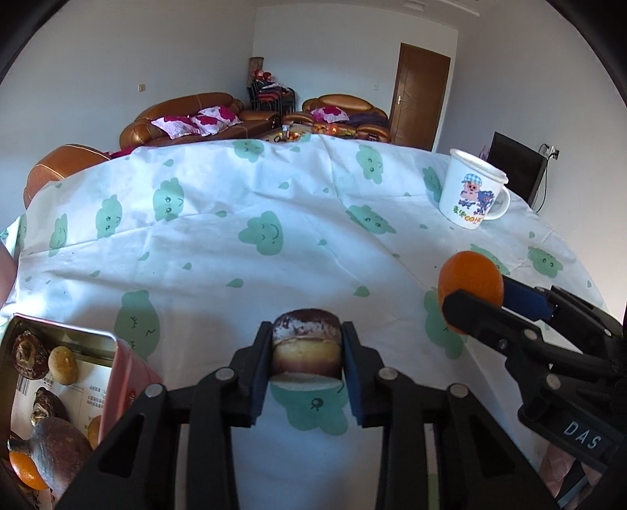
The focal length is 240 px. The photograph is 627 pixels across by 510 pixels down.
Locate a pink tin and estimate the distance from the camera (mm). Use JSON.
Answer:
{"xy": [125, 369], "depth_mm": 83}

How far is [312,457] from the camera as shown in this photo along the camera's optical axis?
3.85 inches

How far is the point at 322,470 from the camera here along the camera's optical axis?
0.092 meters

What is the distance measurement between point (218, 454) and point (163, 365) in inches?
4.33

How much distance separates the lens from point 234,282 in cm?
18.5

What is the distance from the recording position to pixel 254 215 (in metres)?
0.256

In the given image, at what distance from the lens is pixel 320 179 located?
11.82 inches

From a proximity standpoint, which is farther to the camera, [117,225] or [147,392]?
[117,225]

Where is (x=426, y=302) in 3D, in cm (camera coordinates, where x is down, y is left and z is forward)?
(2.7, -9.4, 17.2)

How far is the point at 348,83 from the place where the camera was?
309.4 centimetres

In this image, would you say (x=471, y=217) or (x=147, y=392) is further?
(x=471, y=217)

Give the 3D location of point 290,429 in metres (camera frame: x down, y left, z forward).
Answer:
(0.088, 0.009, 0.109)

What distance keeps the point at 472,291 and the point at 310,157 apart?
0.263 m

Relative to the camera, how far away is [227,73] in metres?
2.695

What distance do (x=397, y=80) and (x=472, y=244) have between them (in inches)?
166.52

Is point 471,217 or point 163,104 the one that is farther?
point 163,104

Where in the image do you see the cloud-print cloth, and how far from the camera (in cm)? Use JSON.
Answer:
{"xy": [274, 235], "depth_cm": 23.4}

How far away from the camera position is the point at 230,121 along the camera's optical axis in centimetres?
241.7

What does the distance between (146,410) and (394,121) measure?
175.25 inches
